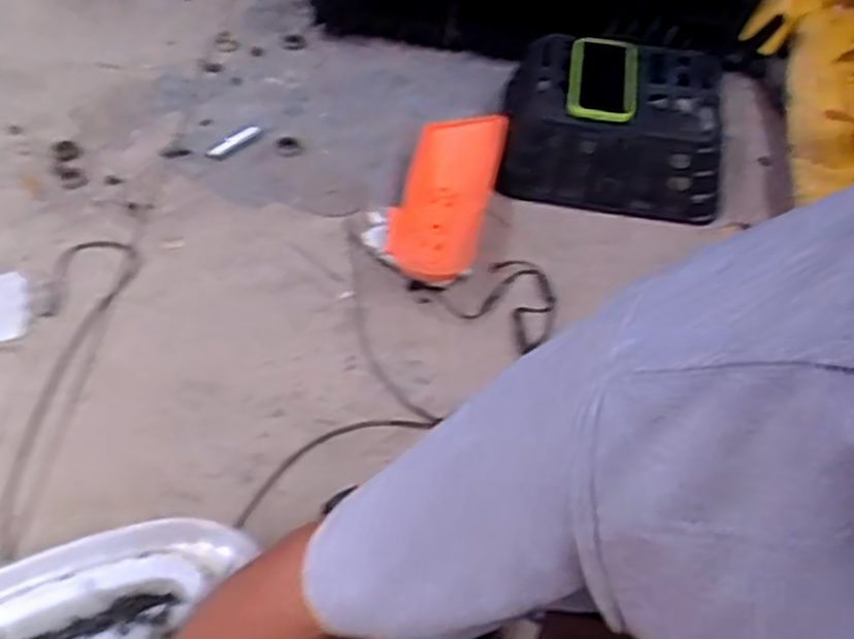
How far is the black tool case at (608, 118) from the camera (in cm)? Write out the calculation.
Opposite edges: (508, 128), (722, 128)
Actual size ≈ 29.8 cm
Apparent size = 722 - 508 = 214 px
Focal length ≈ 820 px
Depth = focal length · actual size / apparent size = 820 · 29.8 / 214 = 114.2 cm
